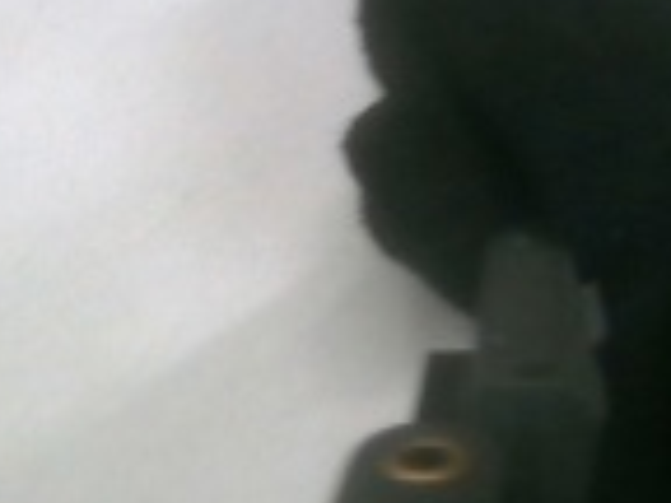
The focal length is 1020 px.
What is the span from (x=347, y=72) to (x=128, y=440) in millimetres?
46

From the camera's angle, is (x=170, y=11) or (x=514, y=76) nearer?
(x=514, y=76)

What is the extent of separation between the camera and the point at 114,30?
131 mm

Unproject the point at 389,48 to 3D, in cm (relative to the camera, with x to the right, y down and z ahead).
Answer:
(0.6, -2.2, 11.2)

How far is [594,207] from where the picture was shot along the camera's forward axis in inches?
3.79

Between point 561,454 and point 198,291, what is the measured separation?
53 millimetres

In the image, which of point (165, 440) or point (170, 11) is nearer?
point (165, 440)

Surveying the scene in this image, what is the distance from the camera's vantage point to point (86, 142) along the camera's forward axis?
12.3 cm

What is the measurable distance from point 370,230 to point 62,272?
0.033 metres

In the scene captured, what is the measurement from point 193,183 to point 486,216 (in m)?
0.038

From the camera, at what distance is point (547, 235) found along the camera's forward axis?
97 mm

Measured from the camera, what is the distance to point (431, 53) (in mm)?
109

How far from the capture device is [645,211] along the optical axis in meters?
0.097

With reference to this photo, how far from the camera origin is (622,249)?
0.095 m

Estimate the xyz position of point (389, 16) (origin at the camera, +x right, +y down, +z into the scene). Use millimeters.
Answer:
(6, -26, 113)

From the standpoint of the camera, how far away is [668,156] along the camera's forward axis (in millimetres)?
102

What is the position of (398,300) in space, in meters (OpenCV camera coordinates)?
(0.007, 0.005, 0.109)

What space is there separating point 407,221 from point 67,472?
1.61 inches

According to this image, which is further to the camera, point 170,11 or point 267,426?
point 170,11

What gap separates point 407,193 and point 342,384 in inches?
0.91

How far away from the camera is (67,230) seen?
118 millimetres
